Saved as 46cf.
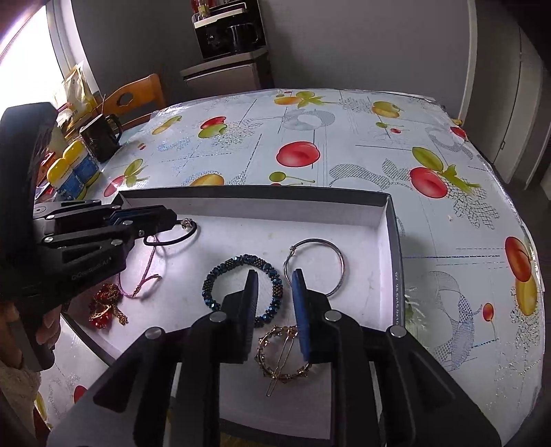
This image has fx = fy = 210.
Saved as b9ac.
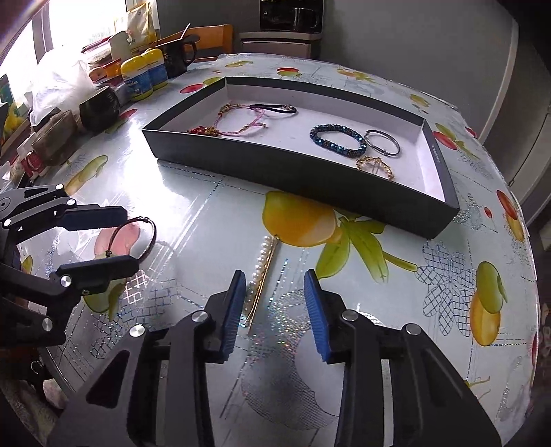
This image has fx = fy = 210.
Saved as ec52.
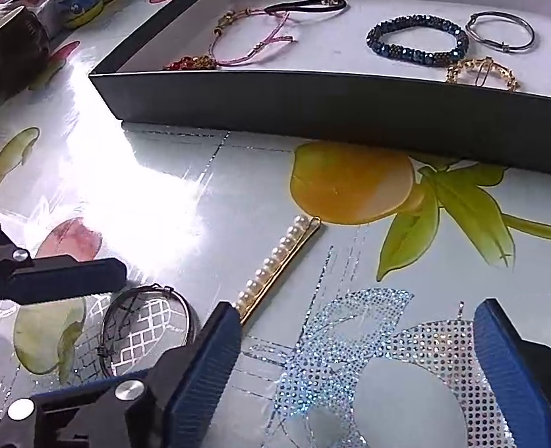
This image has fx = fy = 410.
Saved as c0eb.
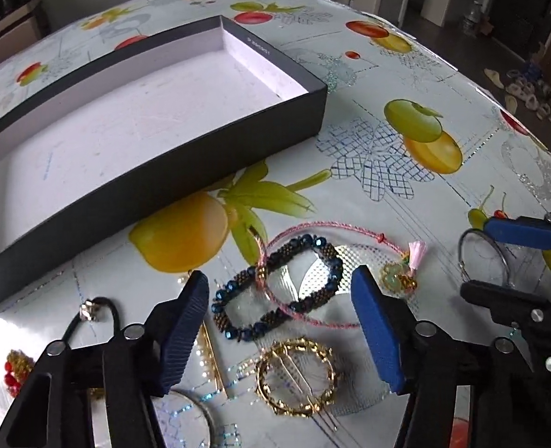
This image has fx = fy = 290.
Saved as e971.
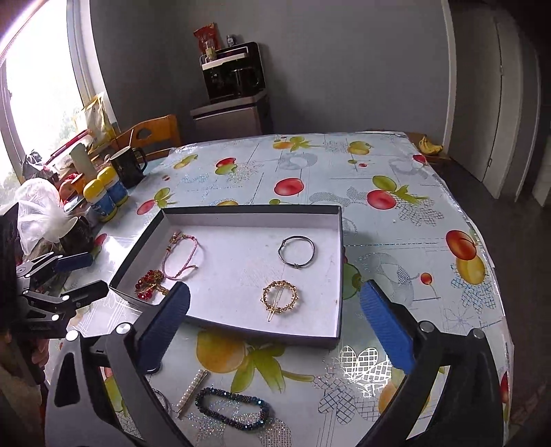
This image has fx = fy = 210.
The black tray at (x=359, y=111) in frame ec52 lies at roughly 17 centimetres from the camera.
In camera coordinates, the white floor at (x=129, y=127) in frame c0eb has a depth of 20 centimetres.
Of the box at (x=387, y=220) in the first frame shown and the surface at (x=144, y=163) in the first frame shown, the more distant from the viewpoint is the surface at (x=144, y=163) in the first frame shown.
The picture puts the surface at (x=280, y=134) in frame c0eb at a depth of 17 centimetres.
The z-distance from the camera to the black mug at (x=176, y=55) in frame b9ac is 39 centimetres.
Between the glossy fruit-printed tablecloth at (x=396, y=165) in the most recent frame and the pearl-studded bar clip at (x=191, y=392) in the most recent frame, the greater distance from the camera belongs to the glossy fruit-printed tablecloth.
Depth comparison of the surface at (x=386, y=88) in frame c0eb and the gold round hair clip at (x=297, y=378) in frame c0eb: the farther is the surface at (x=386, y=88) in frame c0eb.
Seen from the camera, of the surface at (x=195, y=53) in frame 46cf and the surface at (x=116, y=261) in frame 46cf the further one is the surface at (x=195, y=53) in frame 46cf.
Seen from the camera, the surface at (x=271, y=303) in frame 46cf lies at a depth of 14 centimetres.
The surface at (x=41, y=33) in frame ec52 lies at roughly 37 centimetres from the camera.
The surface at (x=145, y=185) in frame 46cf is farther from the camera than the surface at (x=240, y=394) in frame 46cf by 17 centimetres.
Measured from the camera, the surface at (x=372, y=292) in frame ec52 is 14 centimetres away.
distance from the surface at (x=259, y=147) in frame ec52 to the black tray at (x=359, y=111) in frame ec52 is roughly 6 centimetres
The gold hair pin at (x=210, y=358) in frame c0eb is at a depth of 12 centimetres.
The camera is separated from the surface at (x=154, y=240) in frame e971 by 32 centimetres.
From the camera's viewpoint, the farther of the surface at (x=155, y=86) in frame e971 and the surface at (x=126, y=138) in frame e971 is the surface at (x=155, y=86) in frame e971.
